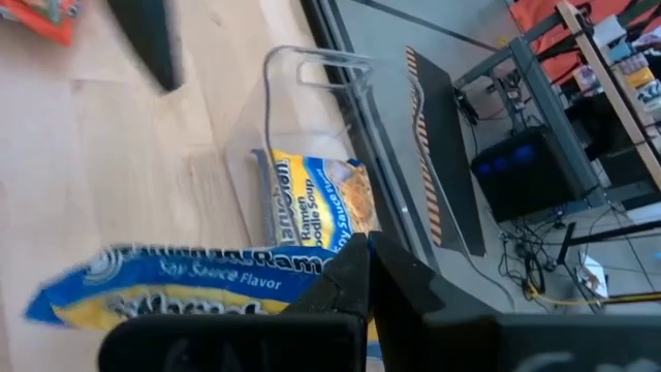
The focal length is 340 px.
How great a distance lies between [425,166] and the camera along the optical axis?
190.0cm

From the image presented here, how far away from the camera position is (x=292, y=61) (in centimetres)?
37.5

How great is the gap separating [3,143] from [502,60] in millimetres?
2618

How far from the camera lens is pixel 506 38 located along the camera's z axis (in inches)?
146.68

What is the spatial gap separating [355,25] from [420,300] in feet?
7.263

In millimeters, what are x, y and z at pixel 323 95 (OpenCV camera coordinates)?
(-10, -105, 382)

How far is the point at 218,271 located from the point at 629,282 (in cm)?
384.0

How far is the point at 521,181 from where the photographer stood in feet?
6.700

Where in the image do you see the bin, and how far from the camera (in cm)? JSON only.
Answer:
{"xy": [300, 71], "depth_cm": 36.9}

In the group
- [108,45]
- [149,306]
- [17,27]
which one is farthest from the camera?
[108,45]

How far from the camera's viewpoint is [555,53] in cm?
229.1

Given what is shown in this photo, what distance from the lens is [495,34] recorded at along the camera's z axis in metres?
3.558

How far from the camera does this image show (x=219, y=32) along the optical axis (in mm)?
324

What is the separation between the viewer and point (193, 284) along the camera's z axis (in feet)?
0.397

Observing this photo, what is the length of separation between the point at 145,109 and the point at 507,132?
9.626 feet

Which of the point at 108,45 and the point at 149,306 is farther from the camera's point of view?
the point at 108,45

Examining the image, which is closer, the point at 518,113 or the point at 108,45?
the point at 108,45

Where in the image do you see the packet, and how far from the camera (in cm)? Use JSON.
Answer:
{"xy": [196, 284], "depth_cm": 12.1}

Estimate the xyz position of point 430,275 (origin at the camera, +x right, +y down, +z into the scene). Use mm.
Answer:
(22, 19, 74)
